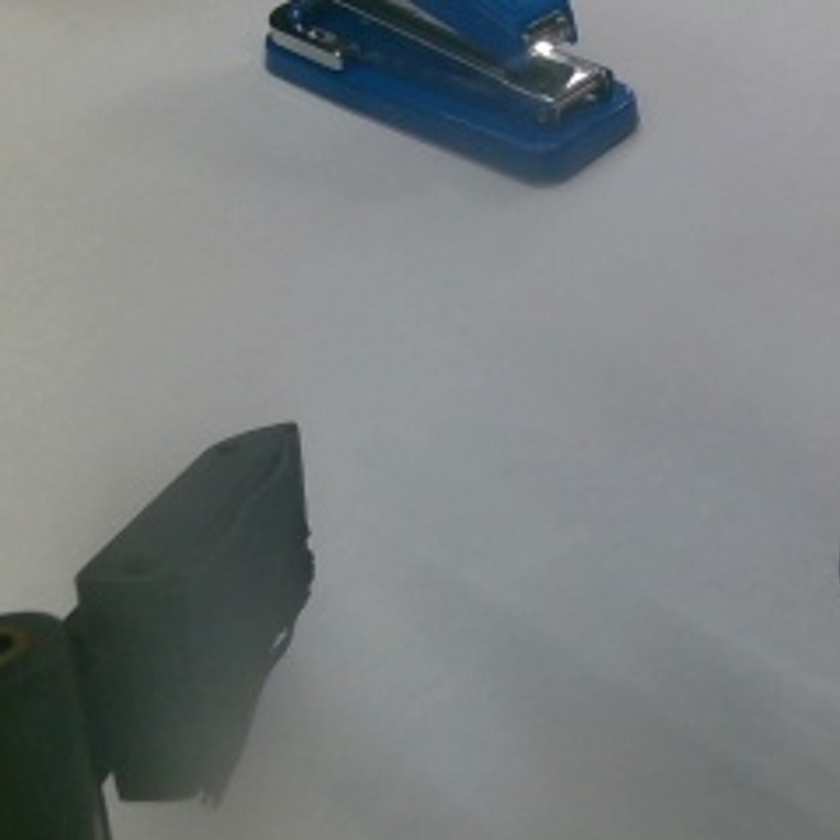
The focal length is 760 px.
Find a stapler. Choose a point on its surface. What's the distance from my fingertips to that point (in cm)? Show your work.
Where the fingertips would meet: at (566, 463), depth ≈ 11.2 cm
Stapler: at (456, 71), depth ≈ 22.8 cm
Forward = object depth - fingertip depth = 22.8 - 11.2 = 11.6 cm
Right of the fingertips ≈ -2.4 cm
Down from the fingertips ≈ -11.1 cm
Straight-line distance = √(forward² + right² + down²) = √(11.6² + (-2.4)² + (-11.1)²) = 16.2 cm
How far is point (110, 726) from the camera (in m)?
0.063
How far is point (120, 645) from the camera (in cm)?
6.3
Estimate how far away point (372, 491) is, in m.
0.153
